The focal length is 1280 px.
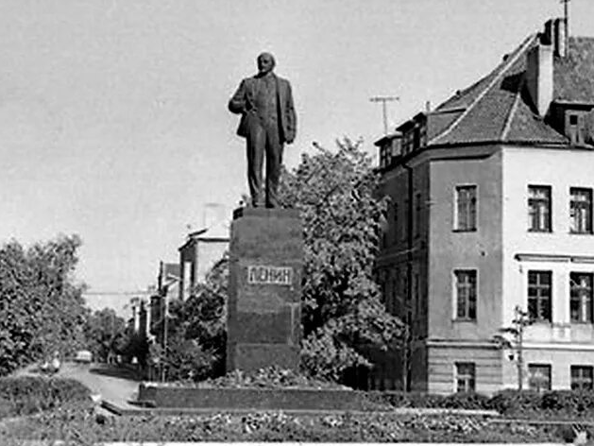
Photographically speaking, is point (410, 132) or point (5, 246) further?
point (5, 246)

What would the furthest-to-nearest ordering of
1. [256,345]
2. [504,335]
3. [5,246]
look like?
1. [5,246]
2. [504,335]
3. [256,345]

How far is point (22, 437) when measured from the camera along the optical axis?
721 inches

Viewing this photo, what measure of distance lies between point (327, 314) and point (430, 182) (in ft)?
21.3

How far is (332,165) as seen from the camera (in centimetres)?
5041

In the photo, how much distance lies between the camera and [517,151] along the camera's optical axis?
4829 cm

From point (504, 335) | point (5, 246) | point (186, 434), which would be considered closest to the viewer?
point (186, 434)

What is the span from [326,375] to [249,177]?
79.7ft

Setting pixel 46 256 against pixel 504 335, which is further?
pixel 46 256

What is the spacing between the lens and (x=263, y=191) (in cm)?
2485

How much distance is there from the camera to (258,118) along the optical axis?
2487 centimetres

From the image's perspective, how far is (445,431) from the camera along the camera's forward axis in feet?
68.5

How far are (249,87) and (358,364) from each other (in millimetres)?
25849

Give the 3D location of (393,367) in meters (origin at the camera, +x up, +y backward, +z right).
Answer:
(-5.96, -53.33, 3.99)

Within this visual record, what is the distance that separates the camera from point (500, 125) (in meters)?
49.0

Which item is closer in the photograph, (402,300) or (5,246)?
(402,300)

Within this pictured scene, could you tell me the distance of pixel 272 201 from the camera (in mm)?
24682

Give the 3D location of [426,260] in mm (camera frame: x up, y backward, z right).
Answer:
(-1458, -50284, 5060)

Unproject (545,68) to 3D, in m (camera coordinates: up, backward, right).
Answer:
(5.97, -49.58, 9.60)

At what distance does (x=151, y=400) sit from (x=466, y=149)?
2848 cm

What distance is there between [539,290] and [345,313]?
7352 millimetres

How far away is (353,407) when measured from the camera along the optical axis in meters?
22.6

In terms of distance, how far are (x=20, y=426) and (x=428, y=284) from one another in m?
31.2
